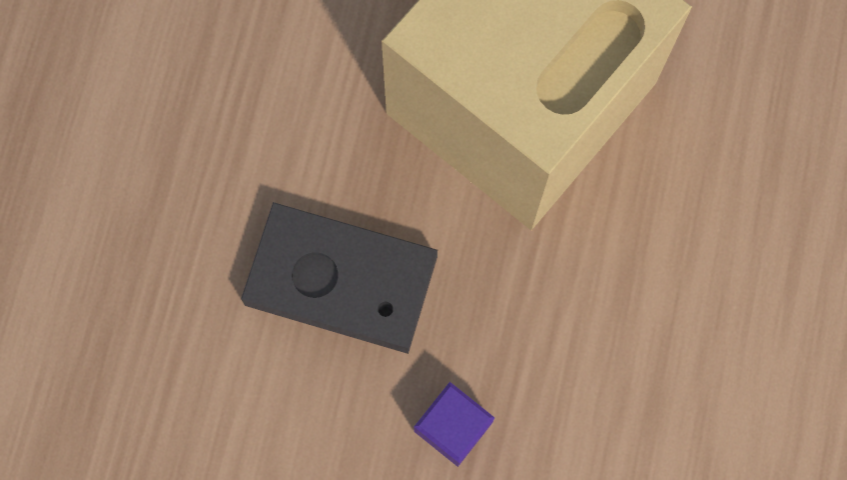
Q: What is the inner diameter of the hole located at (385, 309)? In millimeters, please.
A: 5
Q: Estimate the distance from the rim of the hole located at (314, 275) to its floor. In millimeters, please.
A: 4
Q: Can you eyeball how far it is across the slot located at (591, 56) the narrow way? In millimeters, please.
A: 18
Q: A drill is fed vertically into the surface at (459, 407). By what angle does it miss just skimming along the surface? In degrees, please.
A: 90
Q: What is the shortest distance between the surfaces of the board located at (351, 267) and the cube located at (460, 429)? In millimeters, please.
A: 19
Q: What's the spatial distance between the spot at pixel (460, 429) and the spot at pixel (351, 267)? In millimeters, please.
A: 69
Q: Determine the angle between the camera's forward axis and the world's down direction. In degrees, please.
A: 13
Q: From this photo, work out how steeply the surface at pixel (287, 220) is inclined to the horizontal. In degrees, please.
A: 0
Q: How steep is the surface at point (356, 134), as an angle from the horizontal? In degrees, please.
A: 0
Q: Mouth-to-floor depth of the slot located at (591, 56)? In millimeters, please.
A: 9
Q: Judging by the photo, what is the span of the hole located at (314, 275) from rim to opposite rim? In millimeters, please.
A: 16
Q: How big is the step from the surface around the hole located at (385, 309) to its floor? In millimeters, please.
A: 10
